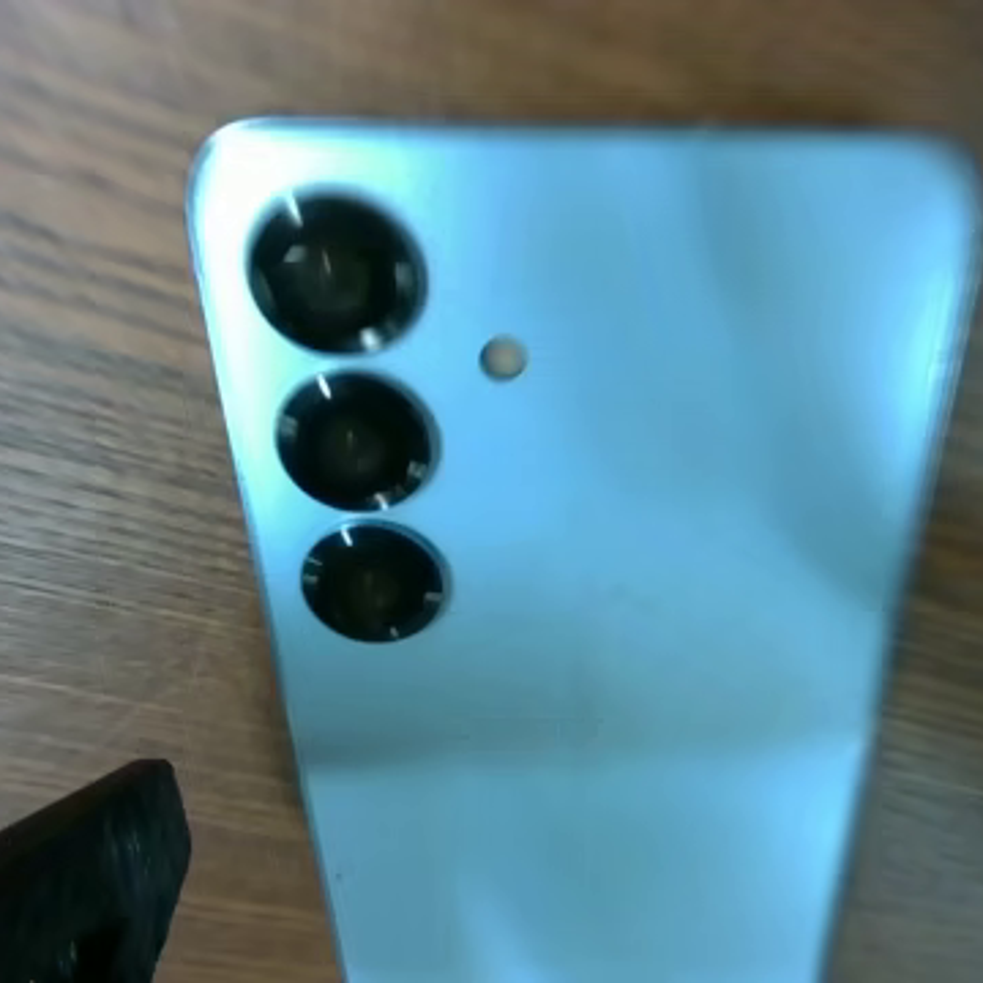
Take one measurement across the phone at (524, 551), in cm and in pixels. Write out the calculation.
Actual size ≈ 7.2 cm
Endpoints: (252, 551), (913, 551)
Size in the image = 913 - 252 = 661 px
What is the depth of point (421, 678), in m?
0.102
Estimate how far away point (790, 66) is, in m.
0.080
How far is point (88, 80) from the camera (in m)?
0.077
